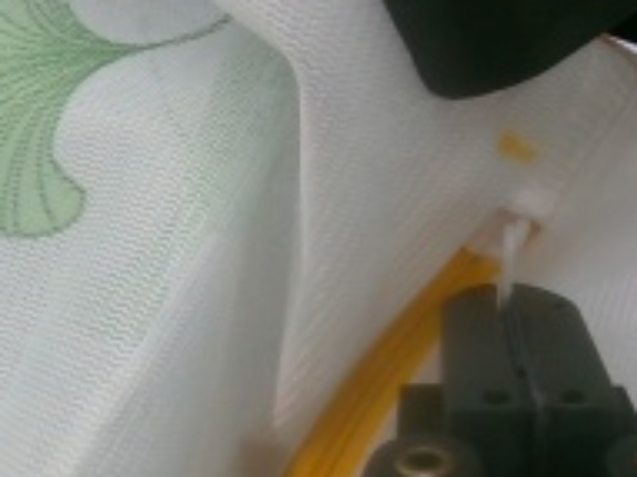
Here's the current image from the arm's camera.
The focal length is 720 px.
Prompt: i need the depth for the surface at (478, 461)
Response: About 2.6 inches from the camera.

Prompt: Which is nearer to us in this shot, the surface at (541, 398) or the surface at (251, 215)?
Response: It looks like the surface at (541, 398) is nearer.

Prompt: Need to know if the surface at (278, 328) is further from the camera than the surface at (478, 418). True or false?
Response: True.

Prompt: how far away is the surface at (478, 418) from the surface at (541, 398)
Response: I get 0.3 inches.

